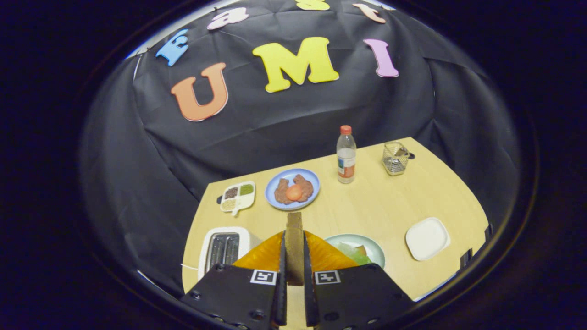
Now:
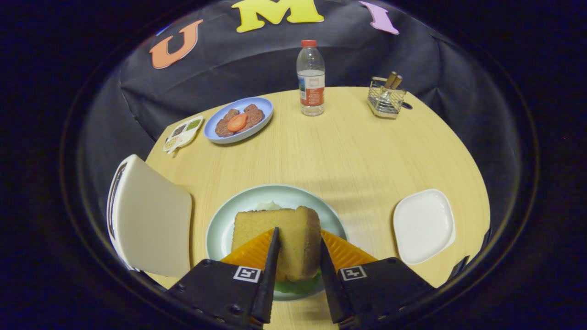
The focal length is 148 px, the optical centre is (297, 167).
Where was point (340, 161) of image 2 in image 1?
[371, 215]
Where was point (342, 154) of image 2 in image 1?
[372, 210]
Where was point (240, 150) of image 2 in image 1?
[303, 214]
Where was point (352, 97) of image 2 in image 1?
[370, 158]
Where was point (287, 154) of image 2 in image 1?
[339, 215]
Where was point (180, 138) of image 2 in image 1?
[238, 201]
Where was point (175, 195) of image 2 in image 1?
hidden
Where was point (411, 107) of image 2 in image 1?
[413, 156]
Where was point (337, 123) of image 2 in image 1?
[364, 187]
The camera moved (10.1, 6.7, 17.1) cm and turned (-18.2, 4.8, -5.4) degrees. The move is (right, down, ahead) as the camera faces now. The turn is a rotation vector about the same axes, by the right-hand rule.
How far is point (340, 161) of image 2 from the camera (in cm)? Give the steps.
In image 1: (371, 215)
Lens distortion: too large to triangulate
Depth by eye ≈ 27.2 cm
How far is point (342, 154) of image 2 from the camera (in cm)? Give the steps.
In image 1: (372, 210)
Lens distortion: too large to triangulate
Depth by eye ≈ 28.3 cm
